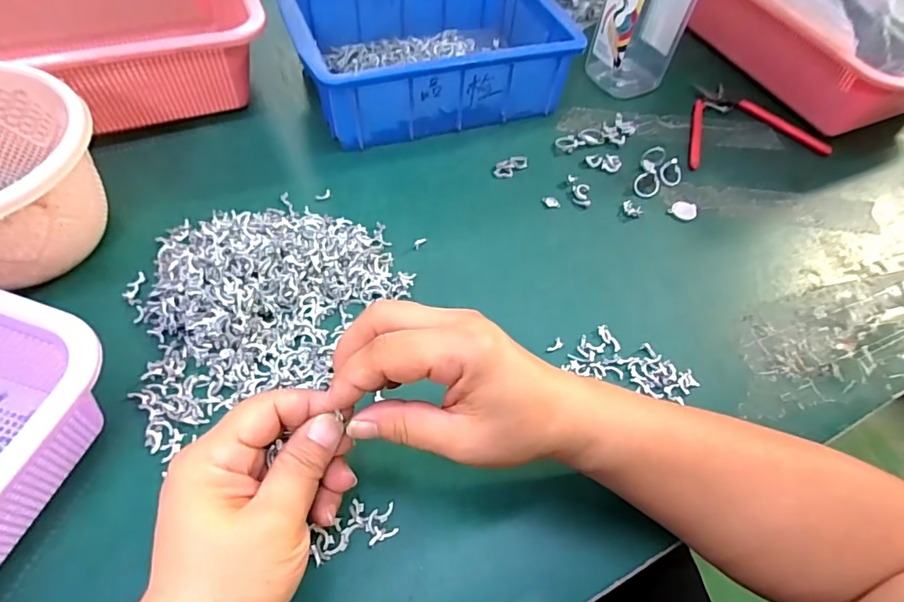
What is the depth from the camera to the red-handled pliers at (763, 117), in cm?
50.2
